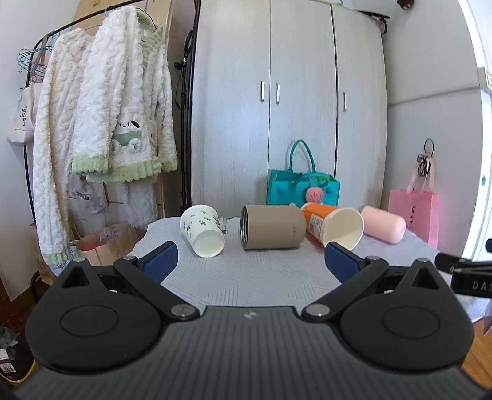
(1) gripper aperture needed for the white leaf-print cup at (203, 231) (inches)?
Solution: 2.4 inches
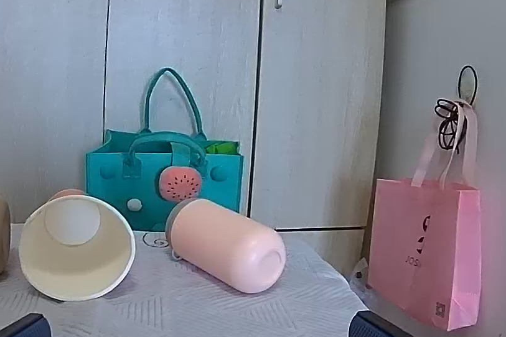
(2) gripper aperture needed for the pink cup (inches)?
Solution: 2.2 inches
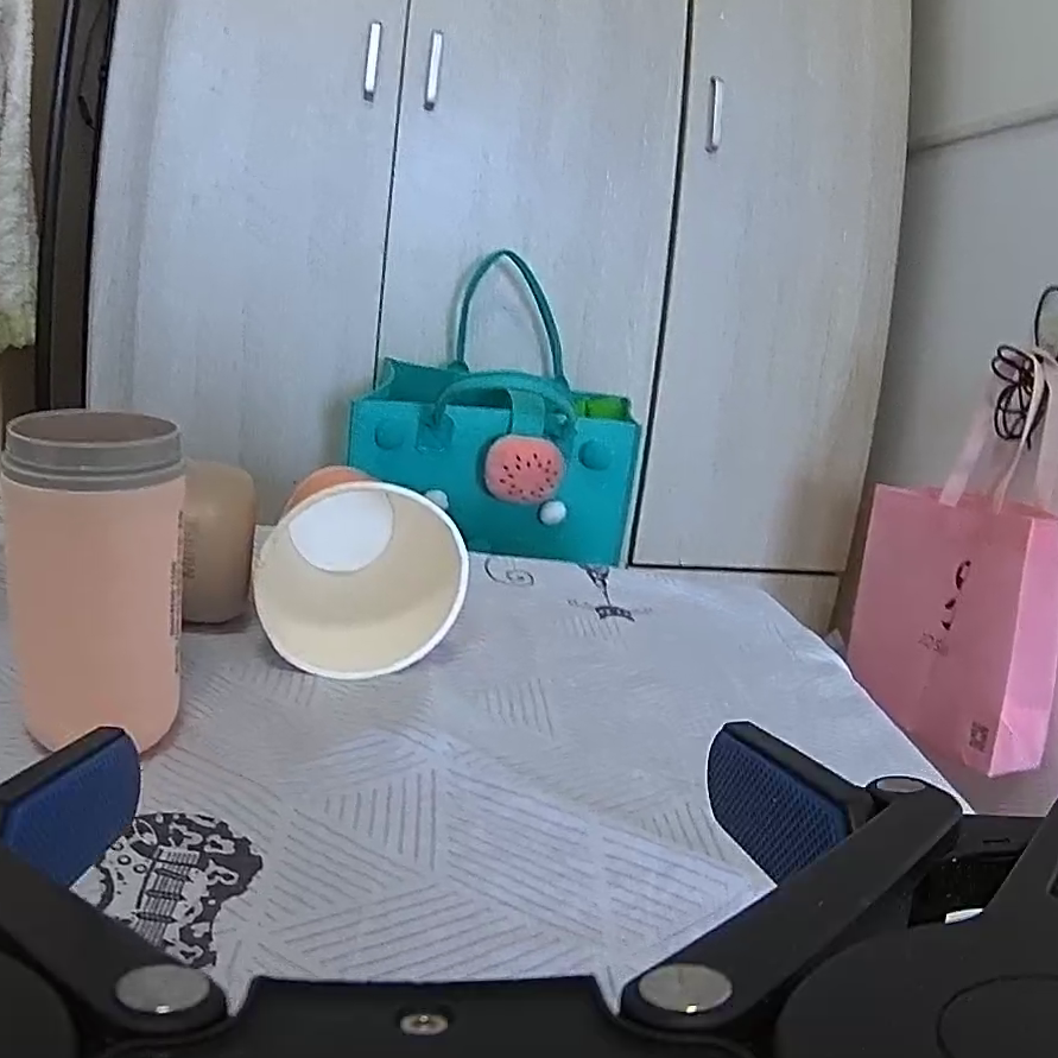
(3) gripper aperture needed for the plain white paper cup at (356, 580) (inches)?
Solution: 3.4 inches
